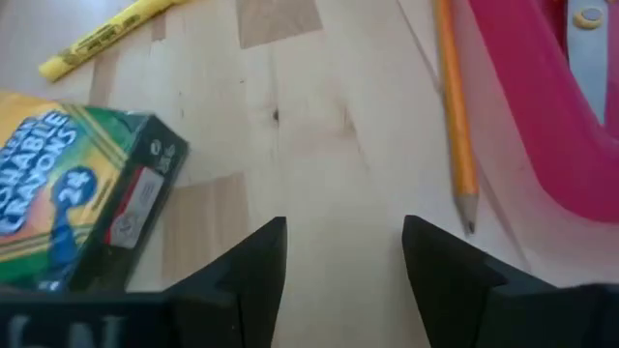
[request] Which side is the orange pencil near (455, 115) on compared to the green-yellow crayon box near (67, 202) in the image, right or left?
[reply] right
[request] In the displayed image, does the green-yellow crayon box near (67, 202) lie down or up relative to the yellow stick near (106, 35)?
[reply] down
[request] To line up sideways with the yellow stick near (106, 35), should the gripper move to the left or to the right?
[reply] left
[request] In the wrist camera image, which vertical direction is the green-yellow crayon box near (67, 202) from the orange pencil near (455, 115)? Reply with down or up.
[reply] down
